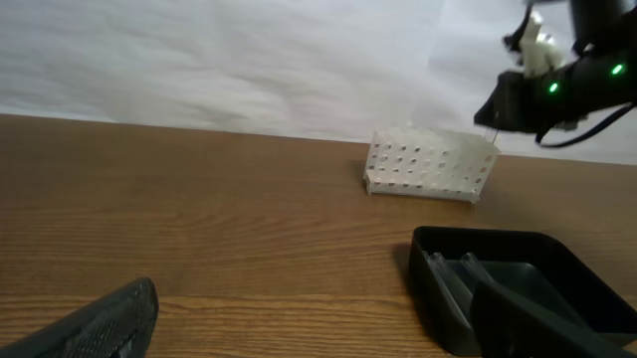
Question: In this image, how far are the gripper's fingertips from the black rectangular plastic tray @ (x=528, y=260)?
Answer: 39.4 centimetres.

Question: How much more forward travel do the fingers need to be level with the white perforated plastic rack @ (x=432, y=163)?
Answer: 37.6 centimetres.

Question: Which direction and how far sideways to align the fingertips with the white perforated plastic rack @ (x=432, y=163)?
Answer: Right by 16.9 centimetres.

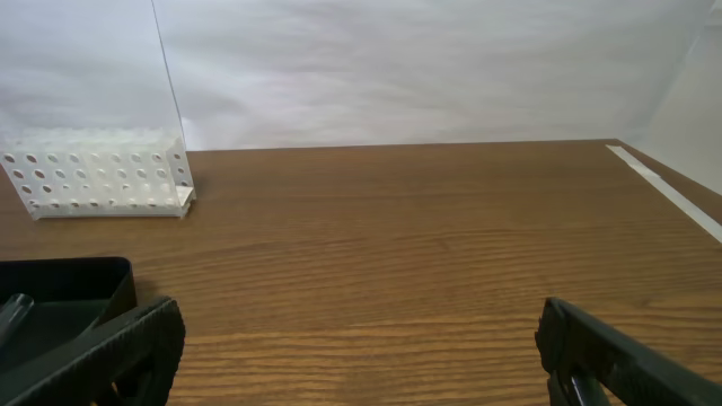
Question: In this image, how far are the gripper's fingertips from the white perforated rack @ (x=86, y=173)?
Answer: 44.8 centimetres.

